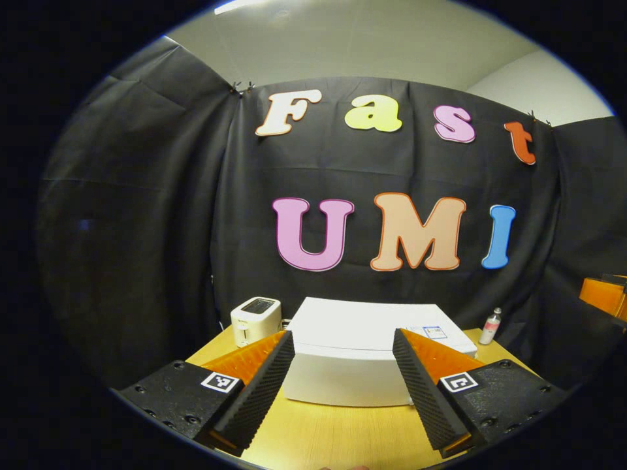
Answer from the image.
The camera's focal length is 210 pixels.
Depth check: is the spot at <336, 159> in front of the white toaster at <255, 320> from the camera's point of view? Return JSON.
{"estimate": false}
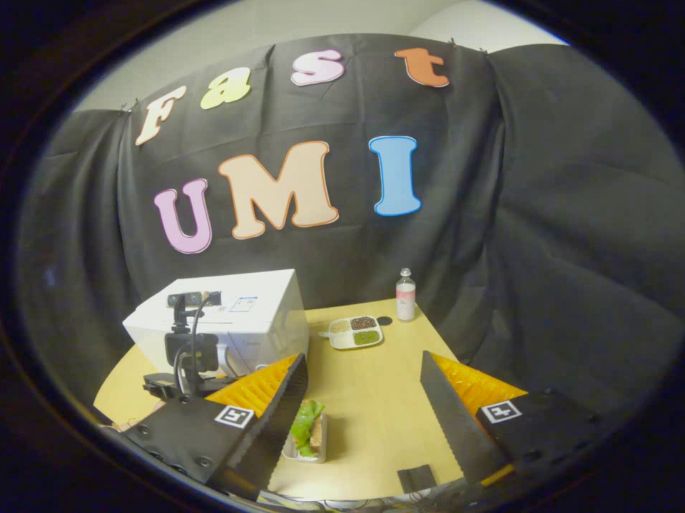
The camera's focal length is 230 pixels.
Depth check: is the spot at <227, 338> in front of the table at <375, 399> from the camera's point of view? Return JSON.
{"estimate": true}
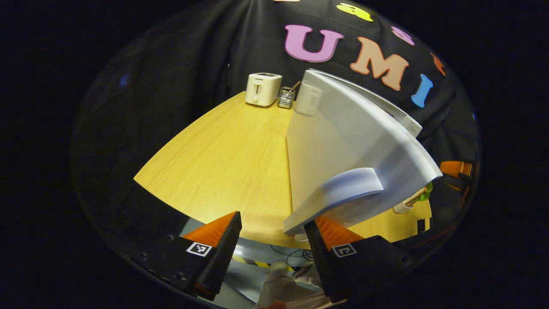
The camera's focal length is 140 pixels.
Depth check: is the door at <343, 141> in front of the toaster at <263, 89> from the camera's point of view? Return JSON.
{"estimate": true}
